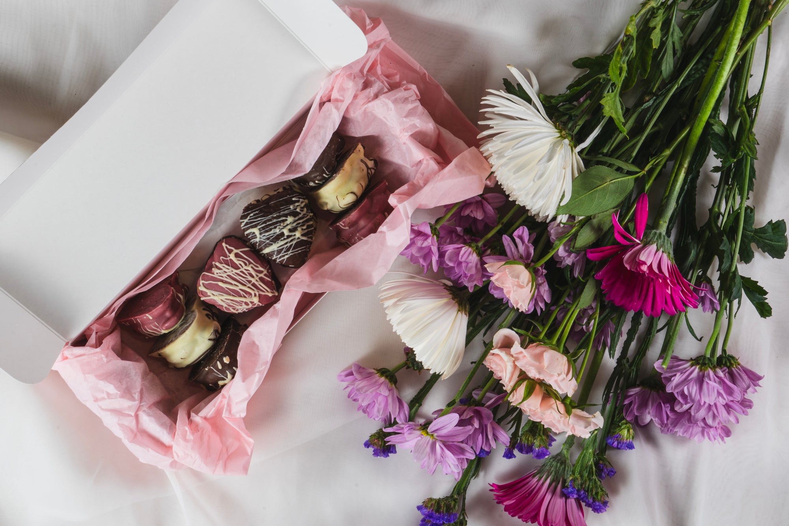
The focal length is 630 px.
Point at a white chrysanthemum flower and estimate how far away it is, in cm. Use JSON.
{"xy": [529, 149], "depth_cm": 30.6}
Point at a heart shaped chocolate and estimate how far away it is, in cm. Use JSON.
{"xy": [236, 277], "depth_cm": 39.3}
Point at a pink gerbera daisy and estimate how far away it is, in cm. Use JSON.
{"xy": [643, 270], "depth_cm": 28.7}
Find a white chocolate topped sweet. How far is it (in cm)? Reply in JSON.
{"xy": [189, 336], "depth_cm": 39.5}
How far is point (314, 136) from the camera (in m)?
0.37
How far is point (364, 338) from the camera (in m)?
0.43
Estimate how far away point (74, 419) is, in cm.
39.6
